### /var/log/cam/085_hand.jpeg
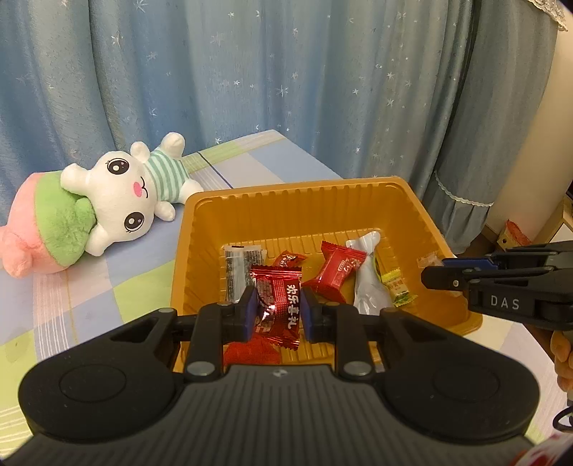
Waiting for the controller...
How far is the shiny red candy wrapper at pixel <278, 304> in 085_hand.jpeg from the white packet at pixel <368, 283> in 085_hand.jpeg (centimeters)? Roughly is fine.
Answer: roughly 15 centimetres
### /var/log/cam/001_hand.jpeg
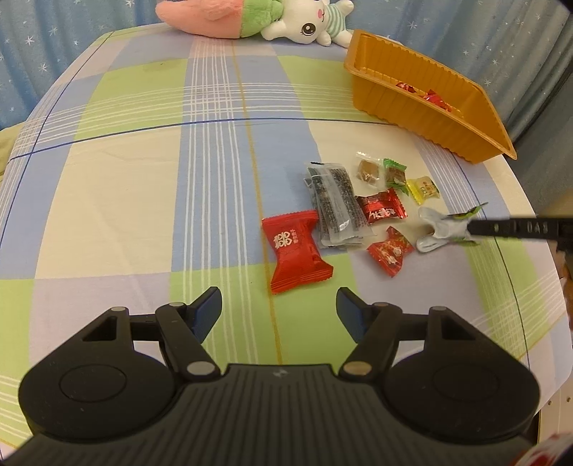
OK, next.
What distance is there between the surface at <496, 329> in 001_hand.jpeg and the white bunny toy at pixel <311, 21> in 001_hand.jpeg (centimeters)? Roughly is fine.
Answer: The distance is about 54 centimetres.
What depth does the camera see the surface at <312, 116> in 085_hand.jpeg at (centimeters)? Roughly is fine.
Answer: The camera is 75 centimetres from the surface at <312, 116> in 085_hand.jpeg.
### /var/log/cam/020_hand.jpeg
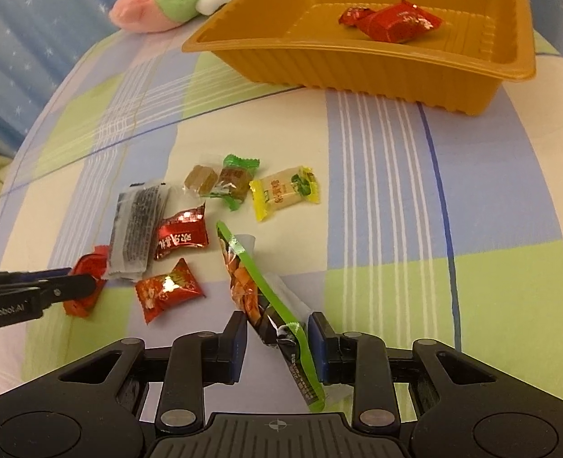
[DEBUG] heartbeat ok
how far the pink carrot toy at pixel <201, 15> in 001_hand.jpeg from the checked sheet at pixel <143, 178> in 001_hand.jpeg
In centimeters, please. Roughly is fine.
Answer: approx 33 centimetres
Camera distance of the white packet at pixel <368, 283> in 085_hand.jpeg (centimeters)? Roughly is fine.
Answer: Maybe 26 centimetres.
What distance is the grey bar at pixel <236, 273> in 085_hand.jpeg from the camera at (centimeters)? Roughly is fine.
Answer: Close to 28 centimetres.
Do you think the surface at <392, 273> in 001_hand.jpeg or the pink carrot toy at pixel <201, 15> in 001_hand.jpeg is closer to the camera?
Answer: The surface at <392, 273> in 001_hand.jpeg is the nearer one.
